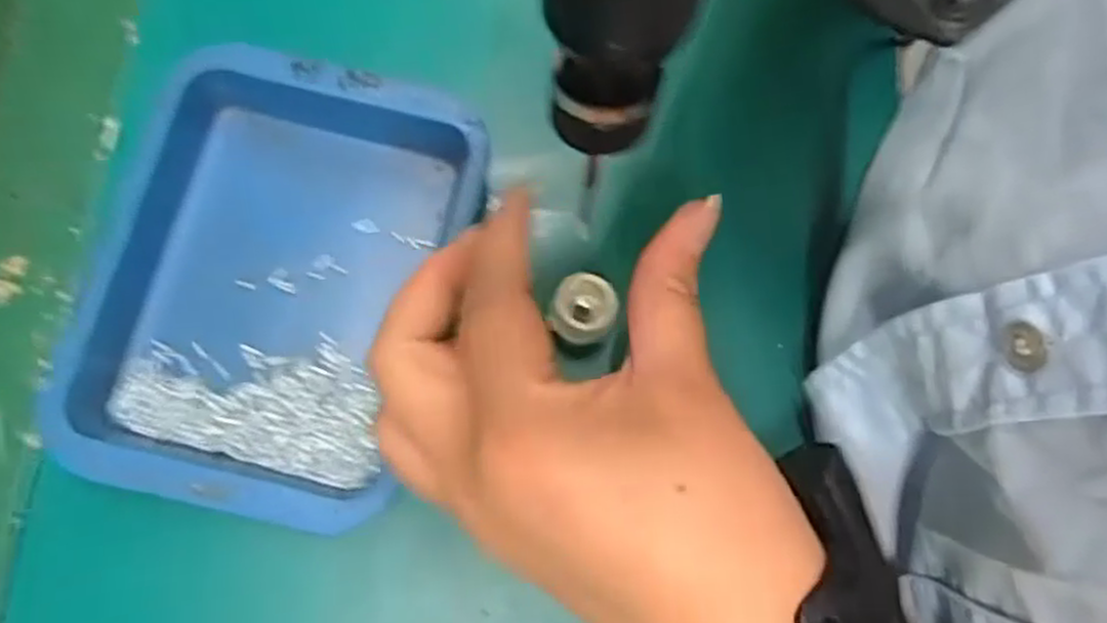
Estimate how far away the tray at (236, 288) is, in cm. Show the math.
Endpoints: (334, 64), (193, 503)
True size ~ 16.3 cm
Size in pixels = sqrt((334 - 193)**2 + (503 - 64)**2) = 461 px
Focal length ~ 810 px
Depth = focal length * true size / size in pixels = 810 * 16.3 / 461 = 28.6 cm
